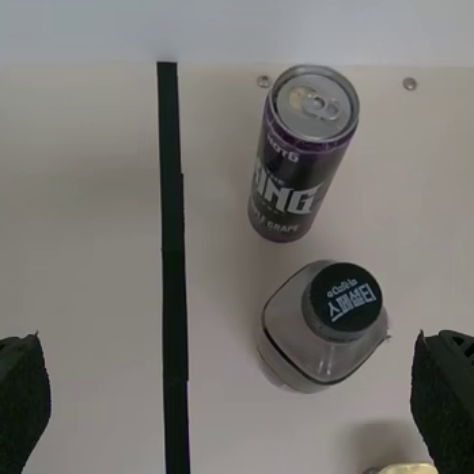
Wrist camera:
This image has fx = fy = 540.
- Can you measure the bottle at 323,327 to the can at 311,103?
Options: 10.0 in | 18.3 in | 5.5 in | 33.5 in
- 5.5 in
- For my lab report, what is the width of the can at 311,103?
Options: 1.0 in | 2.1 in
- 2.1 in
